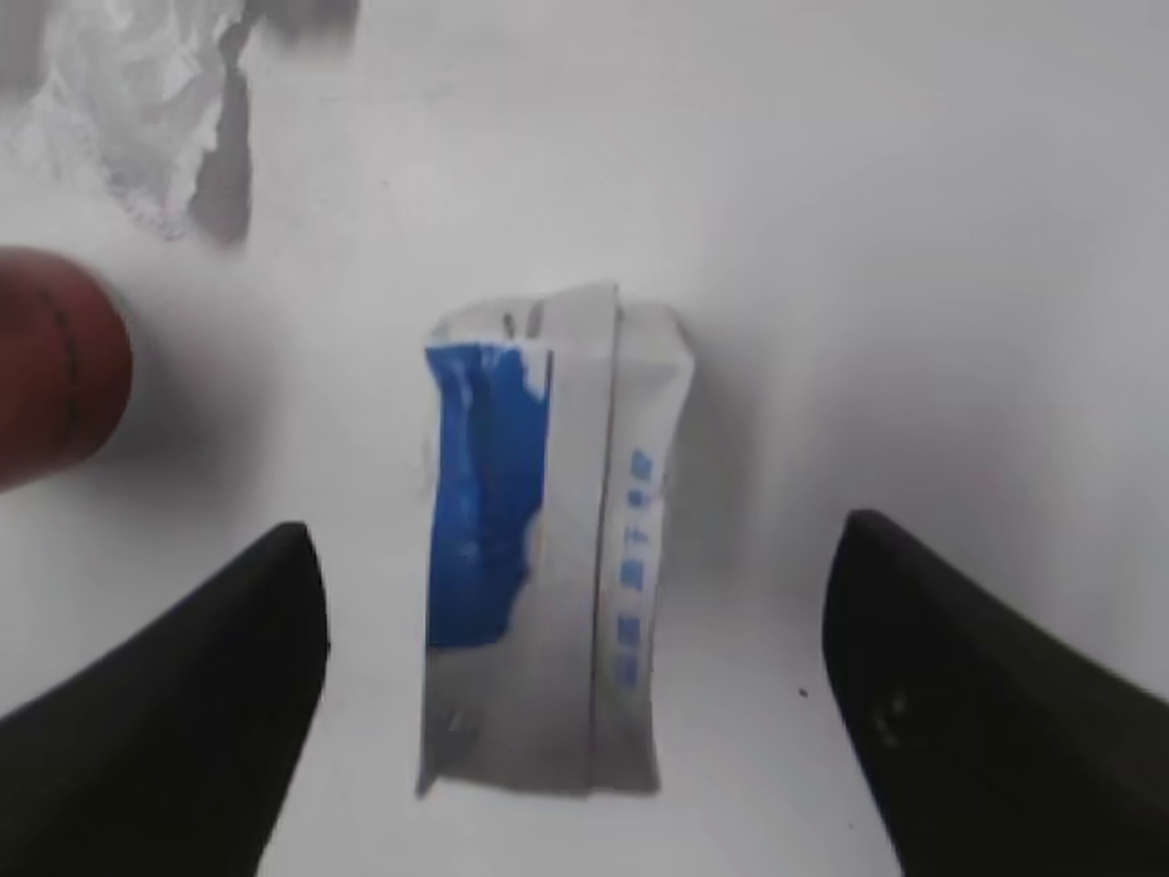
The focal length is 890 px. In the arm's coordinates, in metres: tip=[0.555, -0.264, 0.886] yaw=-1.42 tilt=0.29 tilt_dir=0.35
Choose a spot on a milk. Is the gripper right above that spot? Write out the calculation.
Milk: pixel (547, 550)
Going straight down, the gripper lands at: (580, 584)
Offset right in the picture ≈ -0.005 m
Offset up in the picture ≈ 0.006 m
Picture right, in the arm's axes = (cos(yaw), sin(yaw)) = (cos(-1.42), sin(-1.42)) = (0.150, -0.989)
Picture up, in the arm's axes = (-sin(yaw), cos(yaw)) = (0.989, 0.150)
Move = offset right × picture right + offset up × picture up = -0.005 × (0.150, -0.989) + 0.006 × (0.989, 0.150) = (0.005, 0.006) m
New position = tip + move = (0.555, -0.264) + (0.005, 0.006) = (0.560, -0.258) m
Distance to move = √(0.005² + 0.006²) = 0.008 m
Lined up (within 0.02 m)? 0.008 < 0.02, so yes
